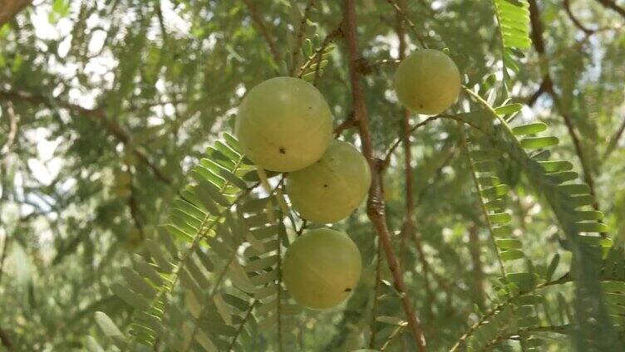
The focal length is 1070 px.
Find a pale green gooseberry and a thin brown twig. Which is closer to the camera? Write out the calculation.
Pale green gooseberry: pixel (283, 124), depth ≈ 29.6 cm
Thin brown twig: pixel (421, 124), depth ≈ 36.8 cm
Compare the depths: 29.6 < 36.8
Closer to the camera: pale green gooseberry
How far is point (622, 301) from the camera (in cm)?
31.3
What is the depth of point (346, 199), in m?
0.316
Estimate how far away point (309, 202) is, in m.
0.315
